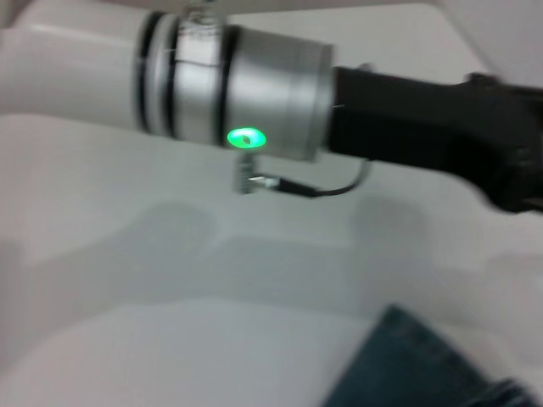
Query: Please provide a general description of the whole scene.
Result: The image is somewhat blurred and shows robotic equipment with white, silver and black sections extending across the upper part of the view. Beneath it is a pale surface marked by soft shadows. Part of a dark blue item that resembles fabric is visible towards the lower right.
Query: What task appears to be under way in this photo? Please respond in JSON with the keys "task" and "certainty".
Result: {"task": "possibly handling or folding fabric on a pale surface", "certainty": "low"}
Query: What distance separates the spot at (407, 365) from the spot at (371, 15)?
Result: 43.7 cm
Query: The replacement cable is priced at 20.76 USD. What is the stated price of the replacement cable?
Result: 20.76 USD
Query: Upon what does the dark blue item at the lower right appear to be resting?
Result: A pale, smooth surface
